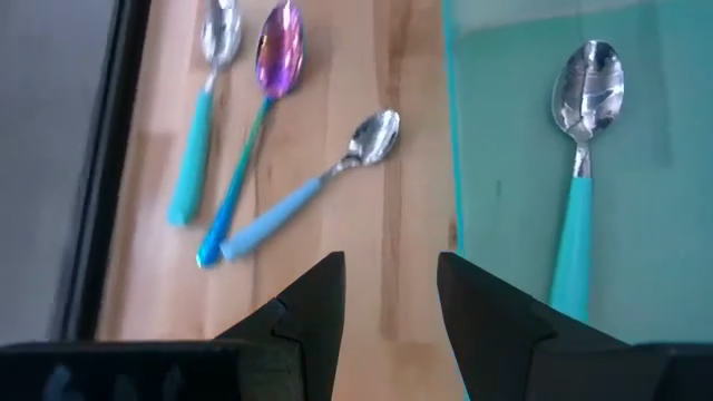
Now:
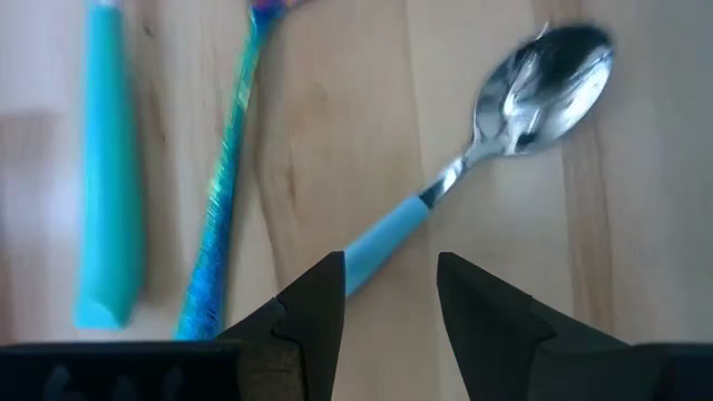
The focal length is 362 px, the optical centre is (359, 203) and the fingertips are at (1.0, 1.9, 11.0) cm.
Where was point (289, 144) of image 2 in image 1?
[271, 154]
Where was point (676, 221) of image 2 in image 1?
[429, 206]
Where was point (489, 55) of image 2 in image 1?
[359, 119]
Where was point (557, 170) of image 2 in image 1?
[382, 176]
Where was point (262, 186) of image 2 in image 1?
[257, 172]
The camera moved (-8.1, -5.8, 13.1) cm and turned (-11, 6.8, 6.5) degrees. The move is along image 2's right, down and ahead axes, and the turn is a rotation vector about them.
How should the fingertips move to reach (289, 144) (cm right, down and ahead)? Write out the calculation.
Same point in image 1: (271, 154)
Lens distortion: small
With the camera's turn undone = (271, 154) rotated by (11, -6.8, -6.5) degrees = (209, 91)
Parallax in x = 209 - 289 = -80 px
Pixels from centre = 209 - 359 = -150 px
Depth = (focal length * move right - pixels from centre * move ahead) / parallax = (362 * (-8.1) - (-150) * 13.1) / (-80) = (-2932.2 - (-1965)) / (-80) = -967.2 / (-80) = 12.1 cm
Right of the camera = (x - centre x) * depth / focal length = (289 - 359) * 12.1 / 362 = -2.3 cm
Down from the camera = (y - centre y) * depth / focal length = (144 - 203) * 12.1 / 362 = -2.0 cm
From the fingertips = (right, down, depth) - fingertips = (-2.3, -2.0, 12.1) - (1.0, 1.9, 11.0) = (-3.3, -3.9, 1.1) cm
If I closed now, would that point be between the fingertips? no
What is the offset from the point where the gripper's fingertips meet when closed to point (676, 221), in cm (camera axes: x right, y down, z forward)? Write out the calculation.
Same point in image 1: (429, 206)
Lens distortion: small
With the camera's turn undone = (429, 206) rotated by (11, -6.8, -6.5) degrees = (382, 131)
Parallax in x = 382 - 676 = -294 px
Pixels from centre = 382 - 359 = 23 px
Depth = (focal length * move right - pixels from centre * move ahead) / parallax = (362 * (-8.1) - 23 * 13.1) / (-294) = (-2932.2 - 301.3) / (-294) = -3233.5 / (-294) = 11.0 cm
Right of the camera ~ 9.8 cm
Down from the camera ~ 0.5 cm
From the fingertips = (right, down, depth) - fingertips = (9.8, 0.5, 11.0) - (1.0, 1.9, 11.0) = (8.8, -1.4, 0.0) cm
If I closed now, would that point be between the fingertips? no
